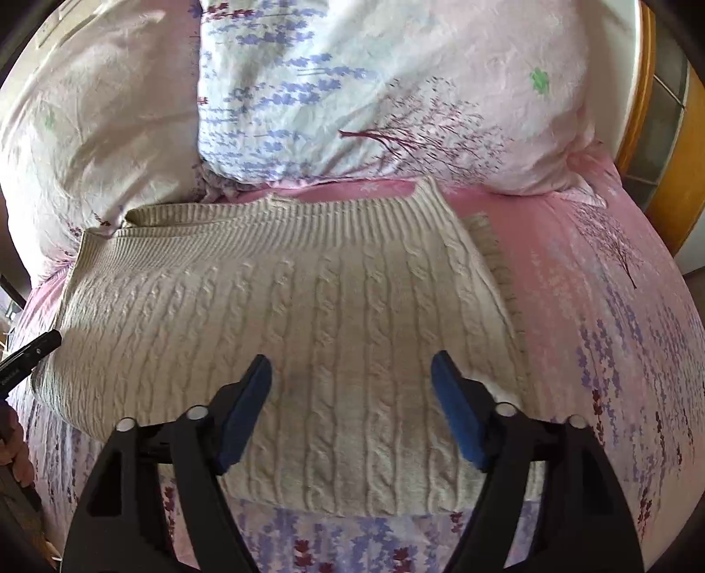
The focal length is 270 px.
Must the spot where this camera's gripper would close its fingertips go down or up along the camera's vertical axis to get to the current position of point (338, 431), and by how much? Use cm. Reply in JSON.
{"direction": "down", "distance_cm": 2.8}

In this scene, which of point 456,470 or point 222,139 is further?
point 222,139

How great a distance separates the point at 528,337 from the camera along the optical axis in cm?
14.9

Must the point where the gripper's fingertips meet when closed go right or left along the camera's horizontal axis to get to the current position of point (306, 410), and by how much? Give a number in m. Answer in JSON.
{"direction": "left", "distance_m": 0.022}

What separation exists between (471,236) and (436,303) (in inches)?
2.33

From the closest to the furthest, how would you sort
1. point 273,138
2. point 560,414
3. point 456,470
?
point 456,470 → point 560,414 → point 273,138

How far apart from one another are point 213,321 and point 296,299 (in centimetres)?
5.5

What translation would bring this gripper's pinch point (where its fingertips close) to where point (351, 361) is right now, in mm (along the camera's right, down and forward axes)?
(-1, 0, 4)

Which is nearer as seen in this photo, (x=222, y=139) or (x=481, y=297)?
(x=481, y=297)

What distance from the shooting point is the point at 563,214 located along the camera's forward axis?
0.693 ft

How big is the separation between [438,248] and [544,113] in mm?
156

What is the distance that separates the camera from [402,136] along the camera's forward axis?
188 mm

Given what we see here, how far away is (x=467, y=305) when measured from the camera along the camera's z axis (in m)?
0.15

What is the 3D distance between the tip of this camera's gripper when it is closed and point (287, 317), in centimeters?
4.8

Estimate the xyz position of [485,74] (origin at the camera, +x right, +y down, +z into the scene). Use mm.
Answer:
(98, -155, 133)

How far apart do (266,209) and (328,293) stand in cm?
12.5

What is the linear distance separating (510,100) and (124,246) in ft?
1.33

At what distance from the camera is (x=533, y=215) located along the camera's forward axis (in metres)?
0.21

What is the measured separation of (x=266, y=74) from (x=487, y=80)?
0.548 ft

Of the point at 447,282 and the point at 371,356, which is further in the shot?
the point at 447,282

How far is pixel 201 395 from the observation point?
0.12 metres

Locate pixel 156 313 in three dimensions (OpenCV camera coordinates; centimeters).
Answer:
(-13.9, 1.8, 15.9)

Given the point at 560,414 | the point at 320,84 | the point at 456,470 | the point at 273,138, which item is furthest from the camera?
the point at 273,138

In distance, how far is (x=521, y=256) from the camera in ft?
0.61

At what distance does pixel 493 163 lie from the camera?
0.19m

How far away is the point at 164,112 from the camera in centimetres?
17.8

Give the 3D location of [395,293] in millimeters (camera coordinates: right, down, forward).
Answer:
(26, 3, 159)
